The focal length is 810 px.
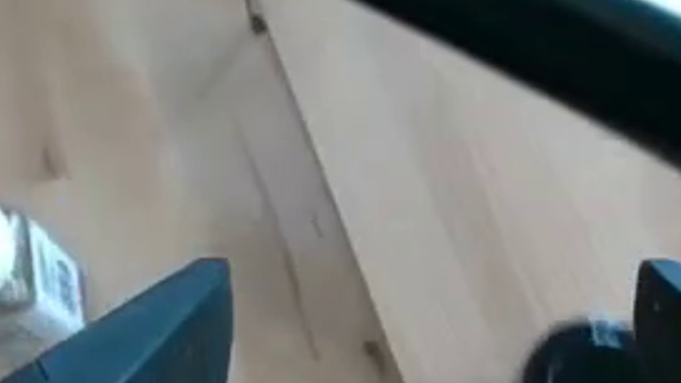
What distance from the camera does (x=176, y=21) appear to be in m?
0.458

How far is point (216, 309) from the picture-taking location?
9.6 centimetres

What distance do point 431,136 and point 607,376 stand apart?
0.169m

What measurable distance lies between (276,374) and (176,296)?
11.65 inches

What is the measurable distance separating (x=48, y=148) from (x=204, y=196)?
0.088 m

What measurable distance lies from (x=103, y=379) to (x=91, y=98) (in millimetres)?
390

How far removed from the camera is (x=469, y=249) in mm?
352

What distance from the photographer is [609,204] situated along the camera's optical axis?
0.359m

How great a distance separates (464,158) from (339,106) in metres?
0.064

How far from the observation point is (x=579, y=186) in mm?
362

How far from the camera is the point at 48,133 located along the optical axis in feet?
1.412

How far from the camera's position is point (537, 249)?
1.153ft

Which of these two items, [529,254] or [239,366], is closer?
[529,254]

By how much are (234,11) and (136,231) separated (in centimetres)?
13.9

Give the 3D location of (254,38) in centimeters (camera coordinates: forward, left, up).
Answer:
(45.1, 4.8, 8.6)

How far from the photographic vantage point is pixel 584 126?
373mm

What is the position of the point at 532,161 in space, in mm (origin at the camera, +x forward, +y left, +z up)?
(368, -88, 14)

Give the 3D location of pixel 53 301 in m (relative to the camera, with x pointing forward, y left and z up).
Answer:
(0.338, 0.117, -0.045)

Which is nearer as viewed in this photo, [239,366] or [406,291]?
[406,291]

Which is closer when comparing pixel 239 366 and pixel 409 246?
pixel 409 246

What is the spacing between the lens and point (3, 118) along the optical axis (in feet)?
1.427
